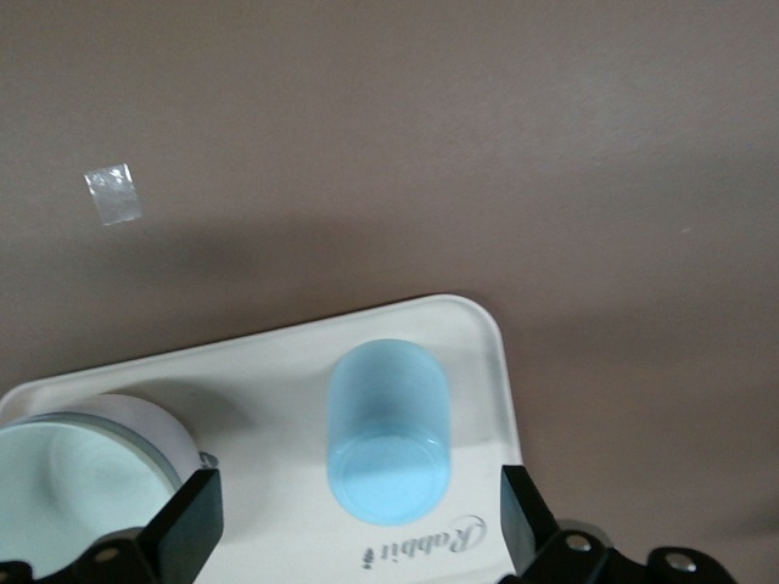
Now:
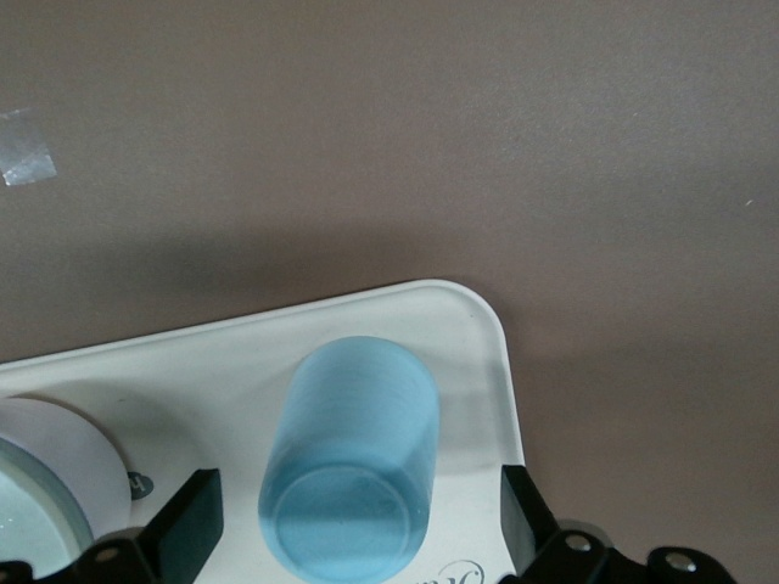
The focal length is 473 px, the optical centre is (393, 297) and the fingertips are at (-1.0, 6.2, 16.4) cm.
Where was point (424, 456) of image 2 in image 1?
[446, 428]
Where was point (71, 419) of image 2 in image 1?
[156, 409]
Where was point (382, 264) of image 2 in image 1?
[402, 282]
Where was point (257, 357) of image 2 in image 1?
[302, 358]
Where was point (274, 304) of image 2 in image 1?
[314, 316]
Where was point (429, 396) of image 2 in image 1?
[443, 384]
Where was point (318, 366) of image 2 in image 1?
[356, 364]
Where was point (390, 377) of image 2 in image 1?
[414, 371]
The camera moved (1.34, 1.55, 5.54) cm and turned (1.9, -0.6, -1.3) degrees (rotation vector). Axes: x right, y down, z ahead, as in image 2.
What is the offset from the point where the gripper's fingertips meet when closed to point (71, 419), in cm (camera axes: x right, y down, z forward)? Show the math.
Same point in image 1: (156, 409)
Lens distortion: small
Without the rotation = (156, 409) rotated by (-1.9, 0.6, 1.3) degrees = (158, 420)
Shift in x = 158 − 71 = 87 px
Pixels from centre = 158 − 393 = -235 px
Depth = (focal length × move right − pixels from centre × move ahead) ÷ shift = (473 × 1.34 − (-235) × 5.54) ÷ 87 = (633.82 − (-1301.9)) ÷ 87 = 1935.72 ÷ 87 = 22.2 cm
Right of the camera ≈ -15.3 cm
Down from the camera ≈ 5.8 cm
From the fingertips = (right, down, depth) − fingertips = (-15.3, 5.8, 22.2) − (-1.0, 6.2, 16.4) = (-14.3, -0.4, 5.8) cm
Between the fingers? no
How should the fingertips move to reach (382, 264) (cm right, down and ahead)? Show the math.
Same point in image 1: (402, 282)
Lens distortion: small
Without the rotation = (402, 282) rotated by (-1.9, 0.6, 1.3) degrees = (407, 298)
Shift in y = 298 − 264 = 34 px
Pixels from centre = 298 − 297 = 1 px
Depth = (focal length × move down − pixels from centre × move ahead) ÷ shift = (473 × 1.55 − 1 × 5.54) ÷ 34 = (733.15 − 5.54) ÷ 34 = 727.61 ÷ 34 = 21.4 cm
Right of the camera = (x − centre x) × depth ÷ focal length = (382 − 393) × 21.4 ÷ 473 = -0.5 cm
Down from the camera = (y − centre y) × depth ÷ focal length = (264 − 297) × 21.4 ÷ 473 = -1.5 cm
From the fingertips = (right, down, depth) − fingertips = (-0.5, -1.5, 21.4) − (-1.0, 6.2, 16.4) = (0.5, -7.7, 5.0) cm
Between the fingers? no
